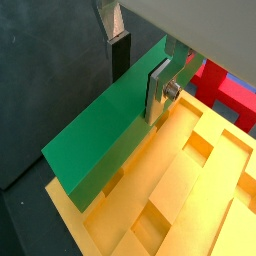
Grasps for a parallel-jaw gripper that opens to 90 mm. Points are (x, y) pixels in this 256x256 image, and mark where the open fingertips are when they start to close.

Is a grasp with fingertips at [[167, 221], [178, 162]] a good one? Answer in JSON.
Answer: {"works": false, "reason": "too_narrow"}

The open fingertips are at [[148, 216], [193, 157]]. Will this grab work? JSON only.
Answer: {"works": true}

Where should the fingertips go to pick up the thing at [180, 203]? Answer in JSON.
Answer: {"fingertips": [[157, 168], [195, 206]]}

